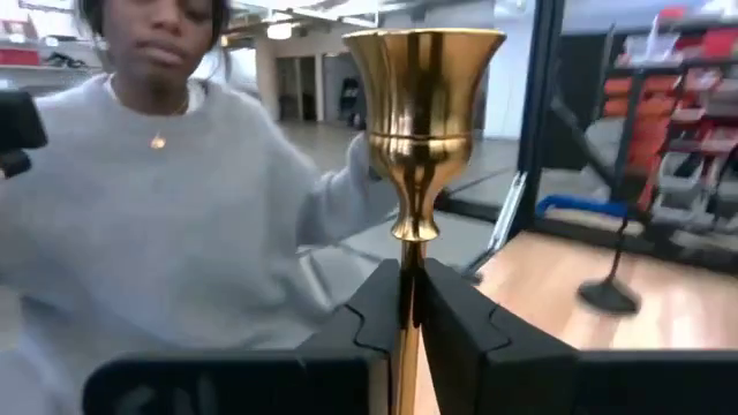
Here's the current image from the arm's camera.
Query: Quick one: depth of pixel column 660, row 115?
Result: 220.9 cm
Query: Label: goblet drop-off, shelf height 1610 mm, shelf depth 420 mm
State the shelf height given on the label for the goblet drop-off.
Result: 1610 mm
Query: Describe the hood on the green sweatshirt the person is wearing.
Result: The sweatshirt is grey, with no hood visible.
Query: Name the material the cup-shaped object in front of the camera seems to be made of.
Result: shiny, gold-coloured metal
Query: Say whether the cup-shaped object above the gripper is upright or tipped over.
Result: upright
